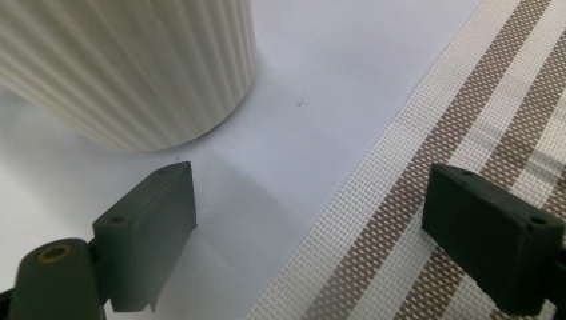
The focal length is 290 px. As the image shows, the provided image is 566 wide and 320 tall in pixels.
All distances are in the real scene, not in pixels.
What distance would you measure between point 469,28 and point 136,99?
5.84 inches

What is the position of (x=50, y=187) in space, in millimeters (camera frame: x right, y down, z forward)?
(-91, 11, 112)

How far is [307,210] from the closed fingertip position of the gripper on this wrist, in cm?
1.4

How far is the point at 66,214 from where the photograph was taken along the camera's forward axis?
0.108 m

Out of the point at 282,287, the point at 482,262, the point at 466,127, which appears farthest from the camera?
the point at 466,127

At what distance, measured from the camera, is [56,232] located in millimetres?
105

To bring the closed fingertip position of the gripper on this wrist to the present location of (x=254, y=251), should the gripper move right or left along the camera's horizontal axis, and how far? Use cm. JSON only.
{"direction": "left", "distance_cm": 1.9}

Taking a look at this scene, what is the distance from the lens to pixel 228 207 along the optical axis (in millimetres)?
107

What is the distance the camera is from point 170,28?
0.071 meters

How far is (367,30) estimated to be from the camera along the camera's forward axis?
13.9 centimetres

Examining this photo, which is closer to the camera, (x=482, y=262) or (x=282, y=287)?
(x=482, y=262)

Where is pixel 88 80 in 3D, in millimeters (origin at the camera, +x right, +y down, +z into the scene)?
(-48, -20, 72)

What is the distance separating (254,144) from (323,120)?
3.0cm

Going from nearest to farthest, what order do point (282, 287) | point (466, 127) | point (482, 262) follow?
point (482, 262), point (282, 287), point (466, 127)

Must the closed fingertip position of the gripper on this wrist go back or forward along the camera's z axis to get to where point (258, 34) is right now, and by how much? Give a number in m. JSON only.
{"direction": "forward", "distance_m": 0.028}

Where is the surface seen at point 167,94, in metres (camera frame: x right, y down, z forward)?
(-0.034, -0.020, 0.086)

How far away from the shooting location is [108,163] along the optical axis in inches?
4.55

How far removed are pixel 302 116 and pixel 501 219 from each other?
0.077 m

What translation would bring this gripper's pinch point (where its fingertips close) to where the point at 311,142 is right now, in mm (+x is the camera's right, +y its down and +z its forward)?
(3, -14, 4)

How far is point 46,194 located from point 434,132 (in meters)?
0.154

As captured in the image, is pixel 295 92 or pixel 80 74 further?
pixel 295 92

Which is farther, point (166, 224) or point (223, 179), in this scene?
point (223, 179)

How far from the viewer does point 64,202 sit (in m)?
0.110

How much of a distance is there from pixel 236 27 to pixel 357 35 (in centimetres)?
6.9

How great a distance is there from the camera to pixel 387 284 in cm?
9.4

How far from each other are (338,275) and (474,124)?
0.081m

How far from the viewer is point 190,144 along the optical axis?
11.7 cm
